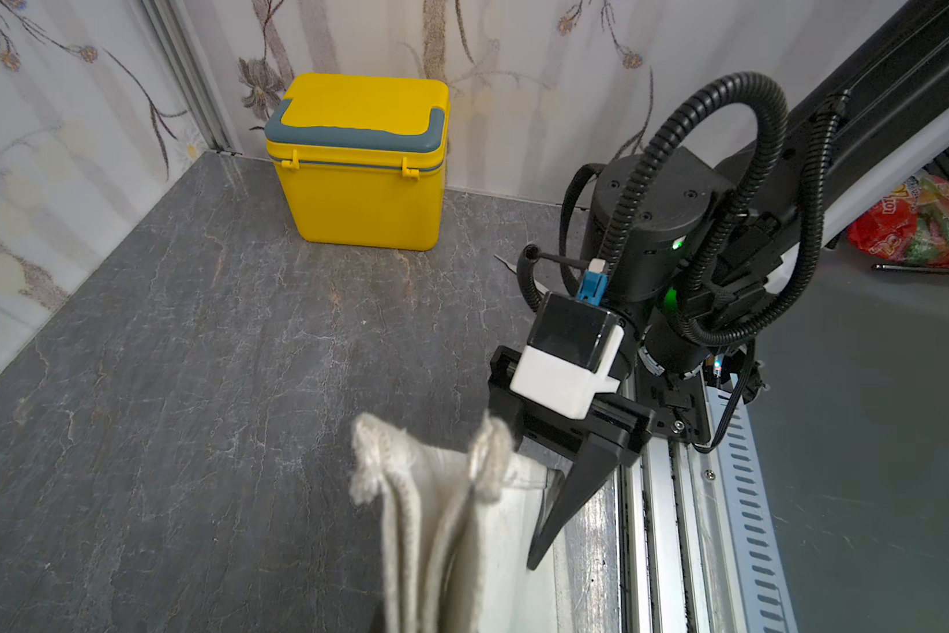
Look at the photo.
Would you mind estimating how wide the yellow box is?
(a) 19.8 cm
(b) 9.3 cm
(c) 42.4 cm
a

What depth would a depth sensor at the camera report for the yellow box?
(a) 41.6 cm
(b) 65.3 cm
a

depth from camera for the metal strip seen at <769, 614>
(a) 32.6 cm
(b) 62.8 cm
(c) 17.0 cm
a

